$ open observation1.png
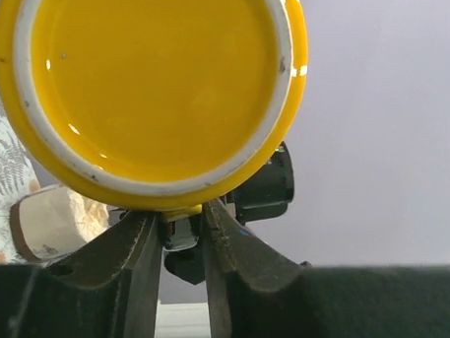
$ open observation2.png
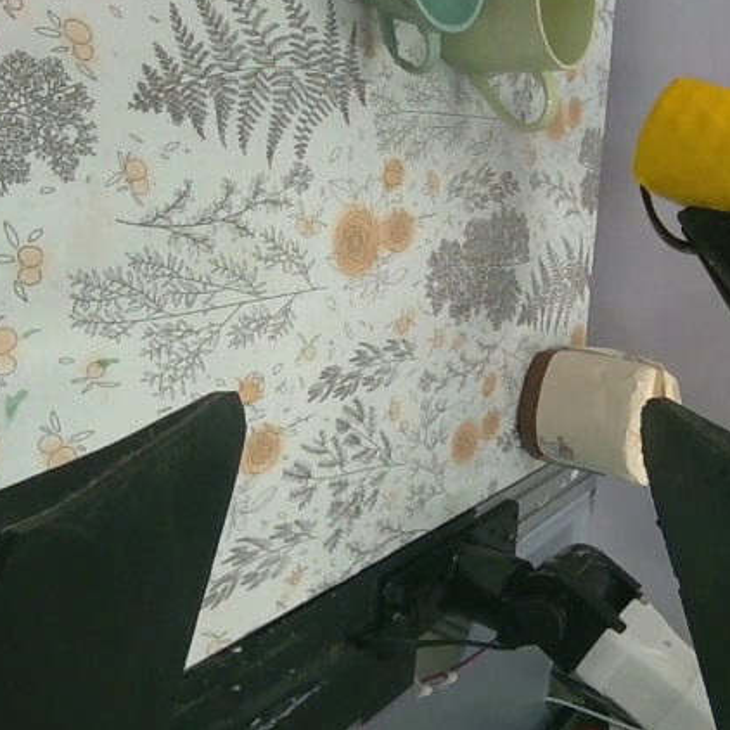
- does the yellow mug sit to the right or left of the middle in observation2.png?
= right
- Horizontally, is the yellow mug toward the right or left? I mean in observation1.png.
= left
